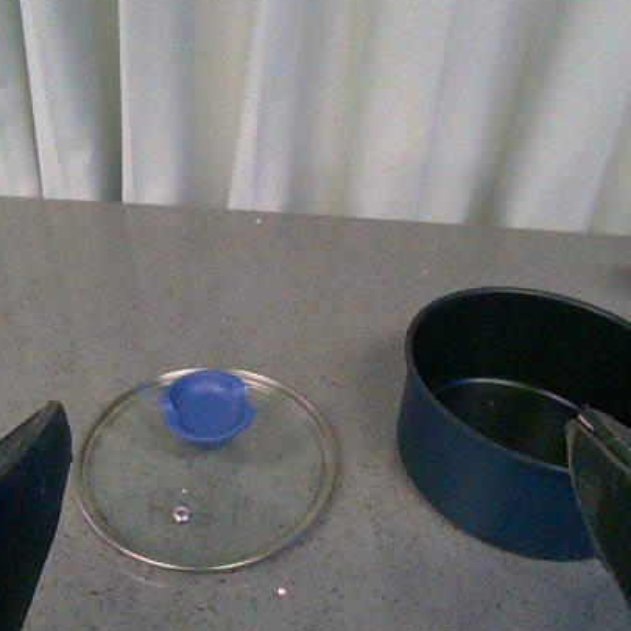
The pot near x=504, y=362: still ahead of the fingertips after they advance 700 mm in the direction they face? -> no
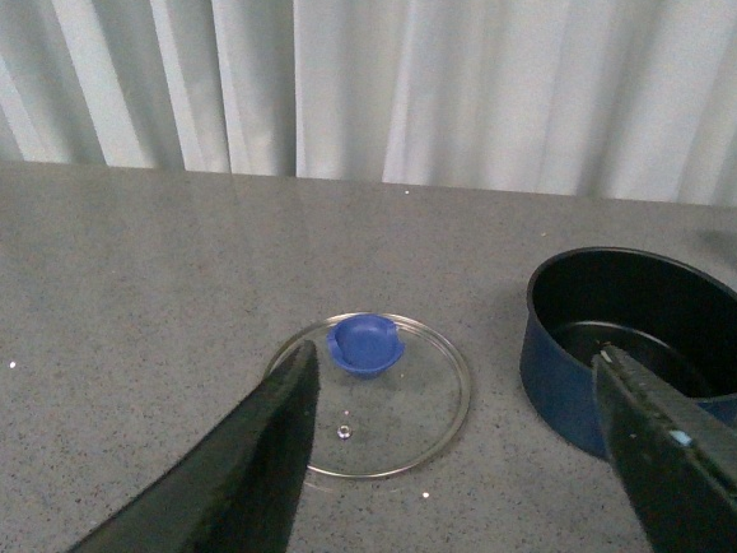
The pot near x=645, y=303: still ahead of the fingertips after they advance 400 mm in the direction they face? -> no
